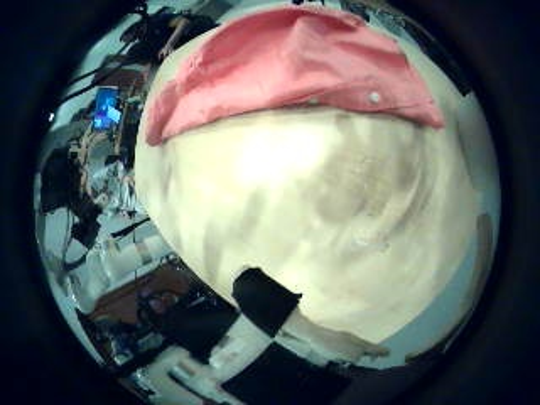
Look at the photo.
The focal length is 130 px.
1. I'm trying to tell which is farther from the camera, the surface at (x=191, y=198) or the surface at (x=253, y=248).
The surface at (x=191, y=198).
2. Quick one: the surface at (x=304, y=193) nearer the lens than the surface at (x=171, y=240)? Reply YES or NO.
YES.
3. Has the surface at (x=311, y=100) got more than 90 millimeters of space between it and the camera? Reply YES or NO.
YES.
4. How far away does the surface at (x=301, y=117) sit from the point where this was shot? (Unit: millimeters)
Around 144 millimeters.
5. For this image, determine the depth of the surface at (x=183, y=226). (Unit: millimeters)
Around 306 millimeters.
